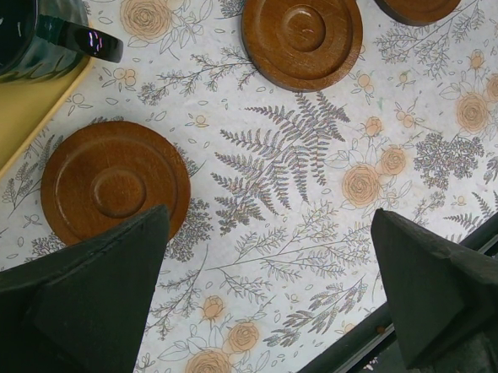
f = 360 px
hand lateral shift for the coaster at pixel <302, 30> - Right: 2.5 cm
distance from fingertips to the dark cup at pixel <4, 31> - 24.2 cm
the yellow tray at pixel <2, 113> side-to-side offset from the jaws - Left: 20.0 cm
the yellow tray approach depth from fingertips - 12.3 cm
end effector to the coaster at pixel <302, 30> axial - 22.2 cm
